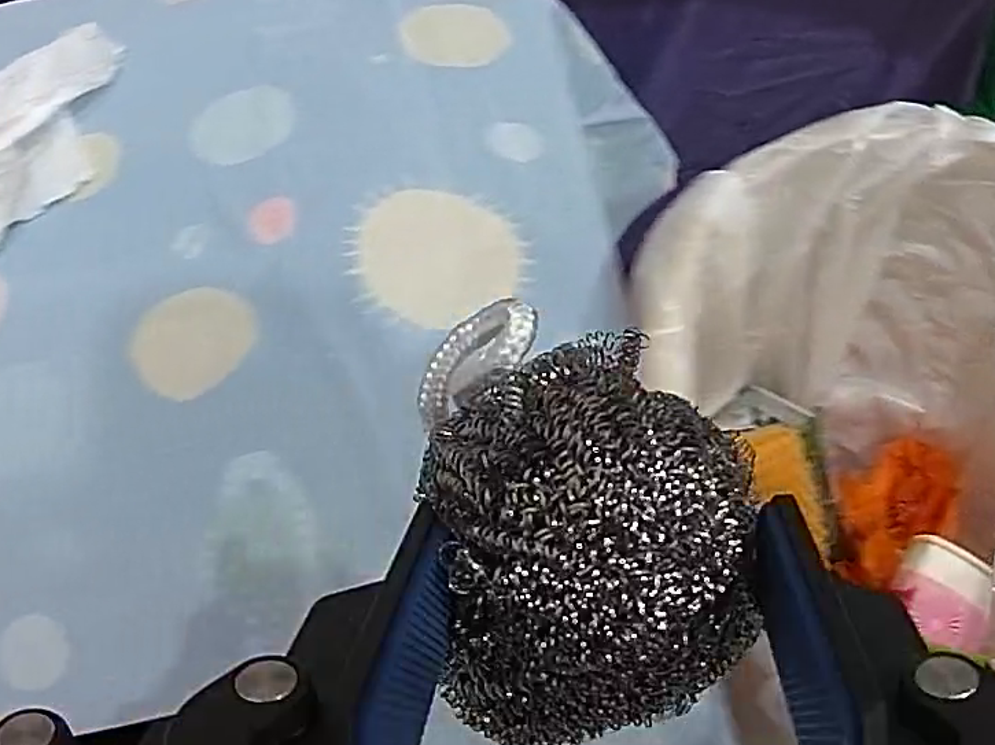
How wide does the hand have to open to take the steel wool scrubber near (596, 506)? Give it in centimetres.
4.0 centimetres.
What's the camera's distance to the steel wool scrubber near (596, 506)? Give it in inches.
4.1 inches.
